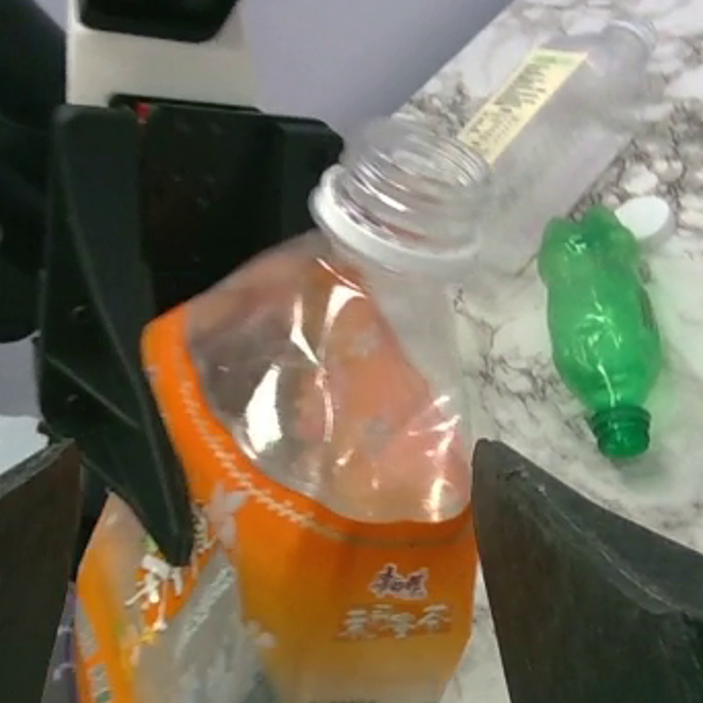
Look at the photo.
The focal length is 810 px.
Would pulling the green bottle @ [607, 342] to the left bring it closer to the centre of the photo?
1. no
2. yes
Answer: 2
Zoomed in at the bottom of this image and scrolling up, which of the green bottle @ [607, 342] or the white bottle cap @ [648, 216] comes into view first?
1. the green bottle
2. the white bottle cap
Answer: 1
